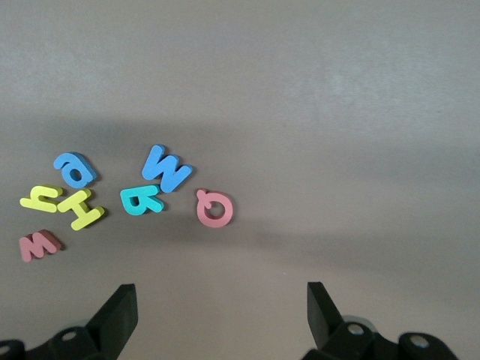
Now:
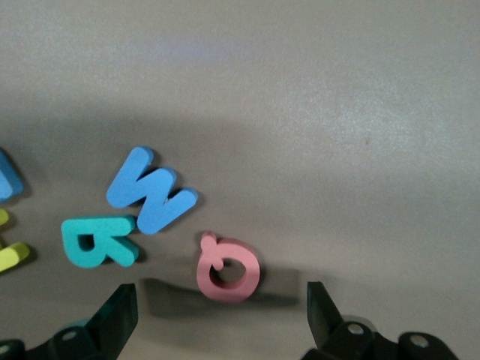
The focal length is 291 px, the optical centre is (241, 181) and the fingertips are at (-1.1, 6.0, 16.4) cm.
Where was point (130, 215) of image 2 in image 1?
[156, 183]
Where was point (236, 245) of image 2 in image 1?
[217, 194]
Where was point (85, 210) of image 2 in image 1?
[132, 183]
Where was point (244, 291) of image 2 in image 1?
[225, 219]
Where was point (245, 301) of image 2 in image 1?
[227, 226]
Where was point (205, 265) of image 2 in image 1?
[201, 206]
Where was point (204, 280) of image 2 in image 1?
[201, 215]
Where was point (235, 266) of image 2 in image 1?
[218, 205]
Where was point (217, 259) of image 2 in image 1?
[207, 202]
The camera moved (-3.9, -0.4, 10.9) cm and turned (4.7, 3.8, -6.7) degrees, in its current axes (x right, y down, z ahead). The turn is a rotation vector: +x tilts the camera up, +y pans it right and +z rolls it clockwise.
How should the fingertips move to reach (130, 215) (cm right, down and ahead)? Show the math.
In image 1: (156, 183)
Lens distortion: small
Corrected for the turn = (156, 183) rotated by (-4.7, -3.8, 6.7) degrees = (133, 196)
Parallax in y = 196 - 215 = -19 px
Pixels from centre = 196 - 181 = 15 px
Depth = (focal length · move down - pixels from centre · move ahead) / parallax = (291 · (-0.4) - 15 · 10.9) / (-19) = (-116.4 - 163.5) / (-19) = -279.9 / (-19) = 14.7 cm
Right of the camera = (x - centre x) · depth / focal length = (130 - 241) · 14.7 / 291 = -5.6 cm
Down from the camera = (y - centre y) · depth / focal length = (215 - 181) · 14.7 / 291 = 1.7 cm
Offset = (right, down, depth) - fingertips = (-5.6, 1.7, 14.7) - (-1.1, 6.0, 16.4) = (-4.5, -4.3, -1.7) cm
Would closing now pinch that exact spot? no
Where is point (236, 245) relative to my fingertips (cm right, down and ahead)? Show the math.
In image 1: (217, 194)
Lens distortion: small
Corrected for the turn = (217, 194) rotated by (-4.7, -3.8, 6.7) degrees = (194, 214)
Parallax in x = 194 - 236 = -42 px
Pixels from centre = 194 - 241 = -47 px
Depth = (focal length · move right - pixels from centre · move ahead) / parallax = (291 · (-3.9) - (-47) · 10.9) / (-42) = (-1134.9 - (-512.3)) / (-42) = -622.6 / (-42) = 14.8 cm
Right of the camera = (x - centre x) · depth / focal length = (236 - 241) · 14.8 / 291 = -0.3 cm
Down from the camera = (y - centre y) · depth / focal length = (245 - 181) · 14.8 / 291 = 3.3 cm
Offset = (right, down, depth) - fingertips = (-0.3, 3.3, 14.8) - (-1.1, 6.0, 16.4) = (0.8, -2.7, -1.6) cm
Would closing now pinch that exact spot? no
